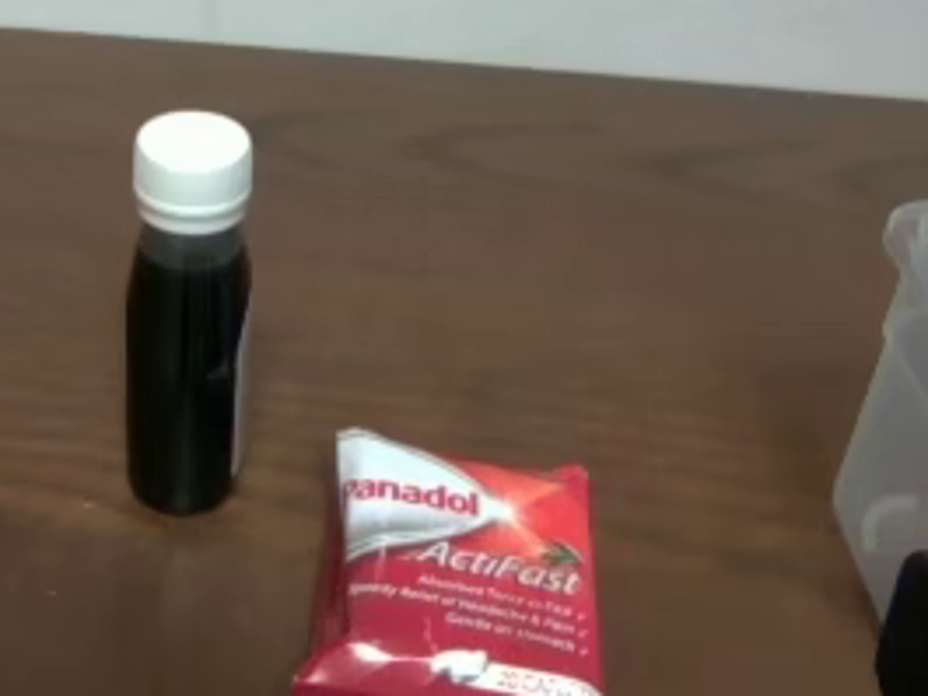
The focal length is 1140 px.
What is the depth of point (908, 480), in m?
0.296
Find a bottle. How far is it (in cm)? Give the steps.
Pixel: (194, 148)
Edges: (127, 313), (246, 313)
Apparent span = 246 - 127 = 119 px
Real span ≈ 3.1 cm
Distance = focal length × real span / apparent span = 1140 × 3.1 / 119 = 29.7 cm
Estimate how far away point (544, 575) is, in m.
0.272
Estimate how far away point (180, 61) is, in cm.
59.1
